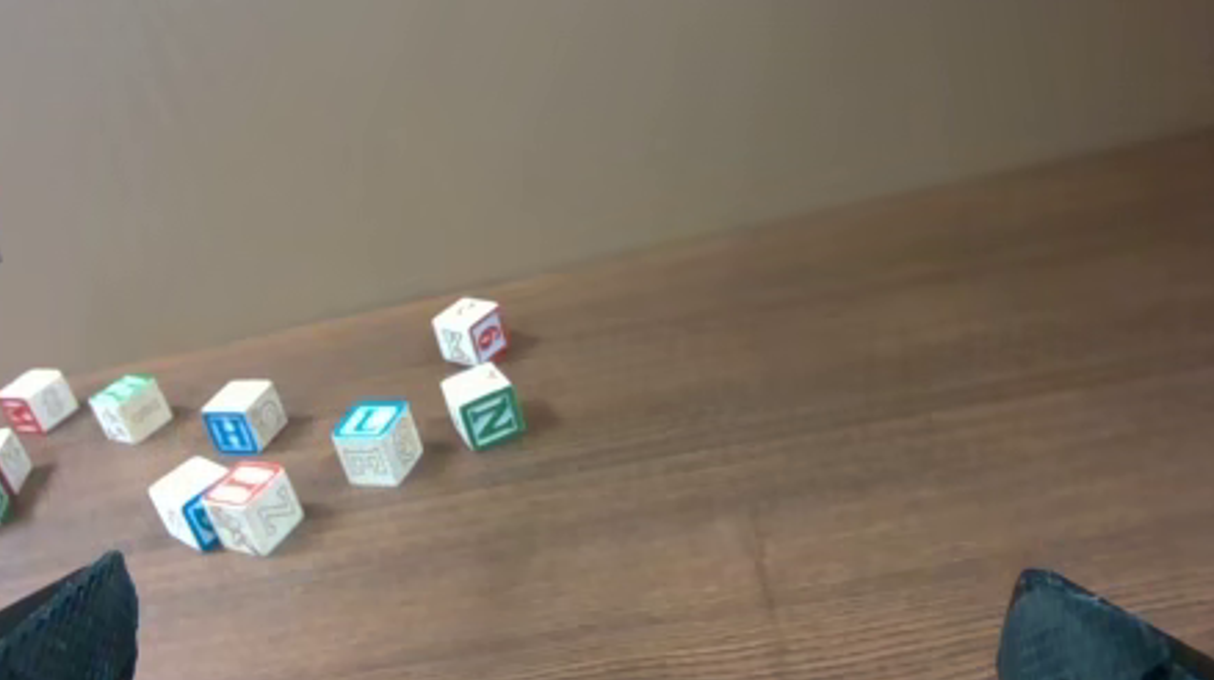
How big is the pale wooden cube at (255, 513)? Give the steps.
Real size ≈ 4.4 cm
Opposite edges: (233, 467), (273, 549)
Size in pixels = √((273 - 233)² + (549 - 467)²) = 91 px
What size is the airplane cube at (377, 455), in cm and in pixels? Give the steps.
Real size ≈ 4.1 cm
Opposite edges: (377, 402), (377, 485)
Size in pixels = 485 - 402 = 83 px
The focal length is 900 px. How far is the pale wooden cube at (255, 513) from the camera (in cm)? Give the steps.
Distance = focal length × real size / size in pixels = 900 × 4.4 / 91 = 43.5 cm
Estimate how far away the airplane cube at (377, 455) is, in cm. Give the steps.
Distance = focal length × real size / size in pixels = 900 × 4.1 / 83 = 44.5 cm
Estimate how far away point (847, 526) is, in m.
0.354
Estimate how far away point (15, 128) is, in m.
0.592
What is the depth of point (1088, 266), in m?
0.489
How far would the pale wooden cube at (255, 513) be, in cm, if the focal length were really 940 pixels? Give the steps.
Distance = focal length × real size / size in pixels = 940 × 4.4 / 91 = 45.5 cm
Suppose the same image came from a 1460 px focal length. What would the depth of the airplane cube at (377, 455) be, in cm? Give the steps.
Distance = focal length × real size / size in pixels = 1460 × 4.1 / 83 = 72.1 cm
